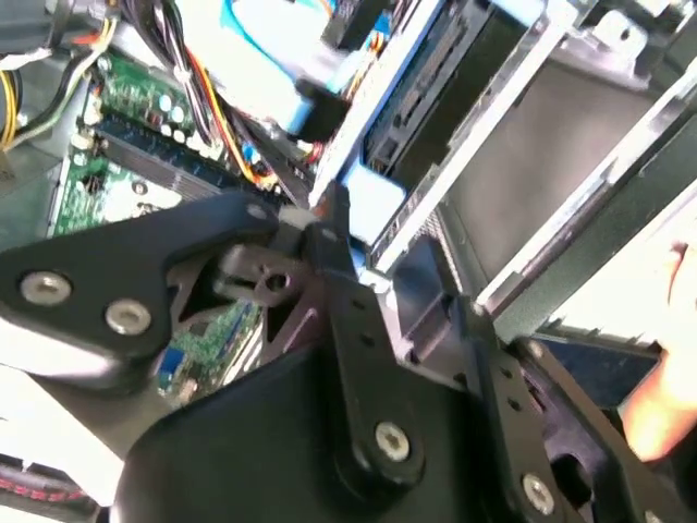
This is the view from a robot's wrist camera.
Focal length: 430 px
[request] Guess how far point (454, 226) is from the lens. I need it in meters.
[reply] Close to 0.282 meters.
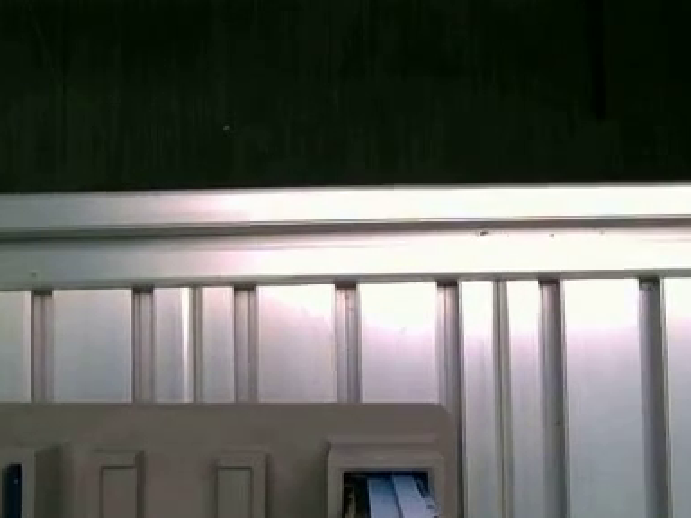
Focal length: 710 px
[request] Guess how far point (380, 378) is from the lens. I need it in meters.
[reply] Close to 0.273 meters.
